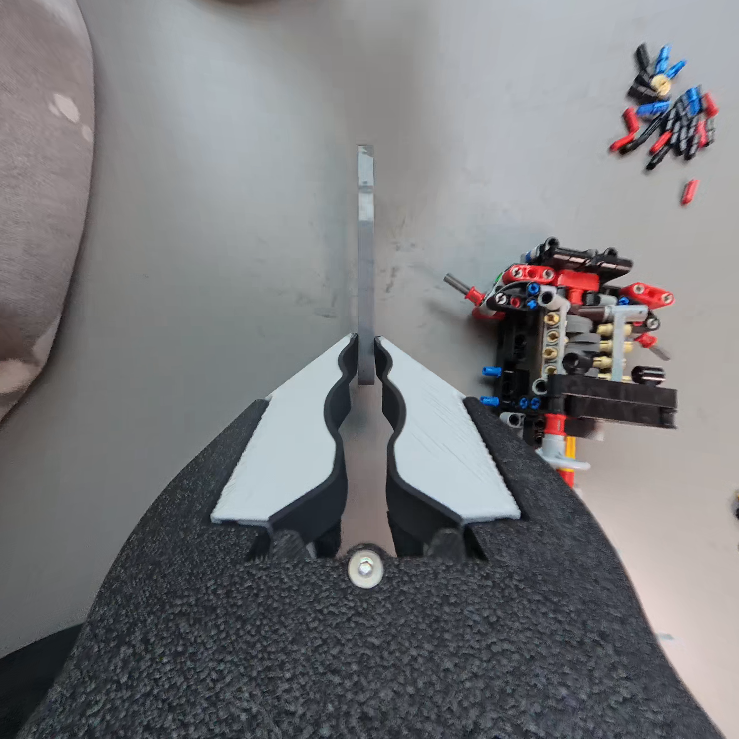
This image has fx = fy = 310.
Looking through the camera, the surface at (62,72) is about six inches away.
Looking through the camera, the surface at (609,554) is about two inches away.
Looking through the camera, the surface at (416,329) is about seven inches away.
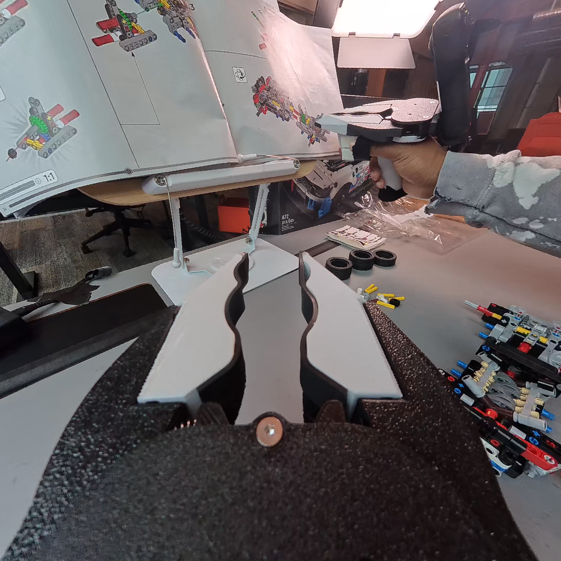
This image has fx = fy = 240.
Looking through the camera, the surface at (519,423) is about seven inches away.
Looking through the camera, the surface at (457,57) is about nine inches away.
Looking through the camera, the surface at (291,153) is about thirteen inches away.
